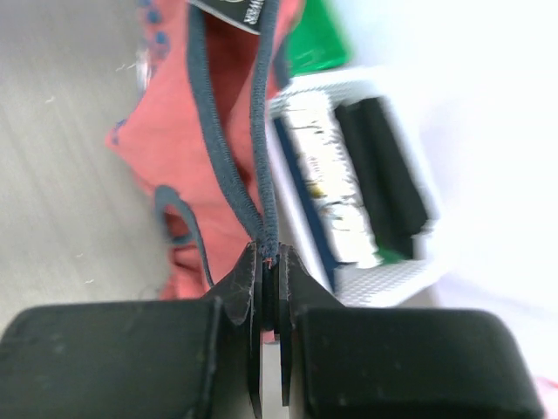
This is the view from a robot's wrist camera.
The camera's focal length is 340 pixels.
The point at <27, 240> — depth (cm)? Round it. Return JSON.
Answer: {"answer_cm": 40}
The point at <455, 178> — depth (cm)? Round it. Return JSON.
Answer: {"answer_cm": 55}
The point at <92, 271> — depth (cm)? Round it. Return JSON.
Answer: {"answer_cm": 43}
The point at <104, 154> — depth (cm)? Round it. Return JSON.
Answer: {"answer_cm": 46}
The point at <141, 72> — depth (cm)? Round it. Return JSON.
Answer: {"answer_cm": 49}
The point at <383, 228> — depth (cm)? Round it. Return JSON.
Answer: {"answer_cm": 53}
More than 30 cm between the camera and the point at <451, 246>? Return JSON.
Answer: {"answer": true}
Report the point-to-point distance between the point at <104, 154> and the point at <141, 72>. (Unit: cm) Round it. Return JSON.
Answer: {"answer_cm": 14}
